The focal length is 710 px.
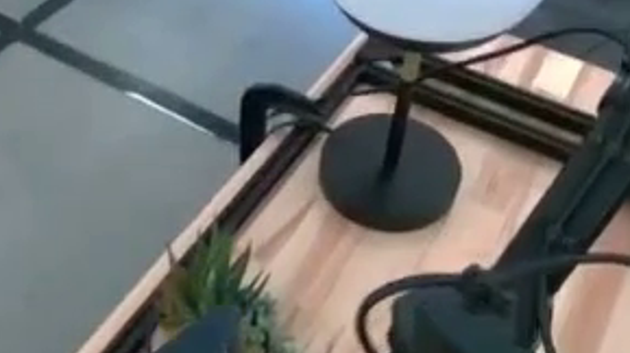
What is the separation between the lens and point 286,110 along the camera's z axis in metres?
0.82

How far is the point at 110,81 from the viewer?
7.052 feet

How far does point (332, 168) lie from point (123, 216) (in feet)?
3.79

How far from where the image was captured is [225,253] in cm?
57.6

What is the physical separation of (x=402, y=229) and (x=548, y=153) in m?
0.22

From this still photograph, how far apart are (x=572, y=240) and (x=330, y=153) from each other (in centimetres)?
37.2

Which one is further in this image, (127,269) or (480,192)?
(127,269)

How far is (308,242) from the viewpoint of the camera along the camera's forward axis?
2.383 feet

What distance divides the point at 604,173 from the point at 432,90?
451mm

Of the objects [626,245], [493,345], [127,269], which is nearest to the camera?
[493,345]

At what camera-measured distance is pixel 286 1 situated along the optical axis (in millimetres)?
2468

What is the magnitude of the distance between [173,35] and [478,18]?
6.228 feet

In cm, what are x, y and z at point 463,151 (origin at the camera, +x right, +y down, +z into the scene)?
(16.9, -2.8, 83.0)

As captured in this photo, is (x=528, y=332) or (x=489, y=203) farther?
(x=489, y=203)

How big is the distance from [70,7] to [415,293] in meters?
2.27

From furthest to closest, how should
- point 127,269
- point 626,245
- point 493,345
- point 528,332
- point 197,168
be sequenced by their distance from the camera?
point 197,168, point 127,269, point 626,245, point 528,332, point 493,345

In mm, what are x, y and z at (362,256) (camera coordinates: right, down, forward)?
(48, 82, 721)

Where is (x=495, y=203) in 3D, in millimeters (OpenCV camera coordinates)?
(195, 31, 780)

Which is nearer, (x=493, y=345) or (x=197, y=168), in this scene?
(x=493, y=345)

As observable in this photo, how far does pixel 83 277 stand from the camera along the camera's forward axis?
1.66 meters

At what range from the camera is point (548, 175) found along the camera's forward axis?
2.674 ft

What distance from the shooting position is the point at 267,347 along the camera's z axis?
0.58 m

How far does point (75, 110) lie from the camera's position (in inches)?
80.66
